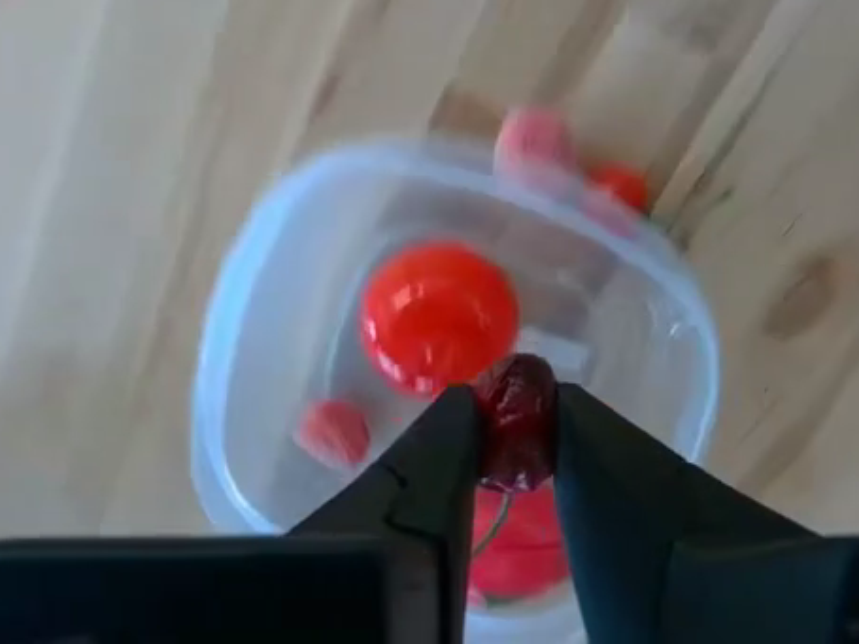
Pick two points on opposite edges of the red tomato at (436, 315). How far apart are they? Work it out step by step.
Real span ≈ 5.5 cm
Opposite edges: (369, 353), (508, 276)
Span in pixels = √((508 - 369)² + (353 - 276)²) = 159 px
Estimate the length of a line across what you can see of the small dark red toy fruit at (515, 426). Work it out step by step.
Real span ≈ 2.3 cm
Opposite edges: (515, 354), (515, 491)
Span in pixels = 491 - 354 = 137 px
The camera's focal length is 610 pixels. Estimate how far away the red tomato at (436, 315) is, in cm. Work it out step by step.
Depth = focal length · real span / span in pixels = 610 · 5.5 / 159 = 21.1 cm
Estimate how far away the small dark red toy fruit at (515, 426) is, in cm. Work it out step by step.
Depth = focal length · real span / span in pixels = 610 · 2.3 / 137 = 10.2 cm
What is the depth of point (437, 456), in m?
0.076
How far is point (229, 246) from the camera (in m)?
0.254
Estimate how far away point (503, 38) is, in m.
0.218
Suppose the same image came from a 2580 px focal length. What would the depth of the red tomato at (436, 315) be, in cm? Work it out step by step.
Depth = focal length · real span / span in pixels = 2580 · 5.5 / 159 = 89.2 cm
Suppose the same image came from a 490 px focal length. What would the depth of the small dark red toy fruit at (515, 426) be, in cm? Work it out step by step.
Depth = focal length · real span / span in pixels = 490 · 2.3 / 137 = 8.2 cm
